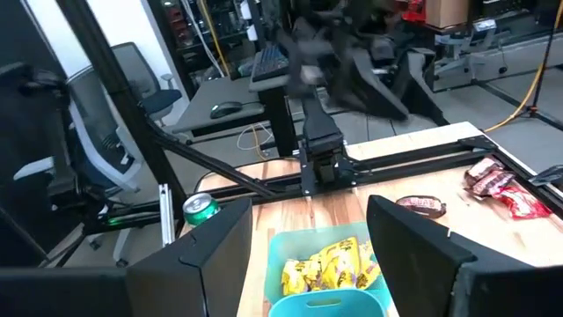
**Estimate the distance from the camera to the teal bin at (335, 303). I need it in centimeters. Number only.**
38.0

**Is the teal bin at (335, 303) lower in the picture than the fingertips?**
yes

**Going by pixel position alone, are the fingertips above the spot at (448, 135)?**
no

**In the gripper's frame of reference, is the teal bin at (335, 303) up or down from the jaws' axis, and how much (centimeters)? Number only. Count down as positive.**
26.0

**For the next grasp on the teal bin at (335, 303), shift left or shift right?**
right

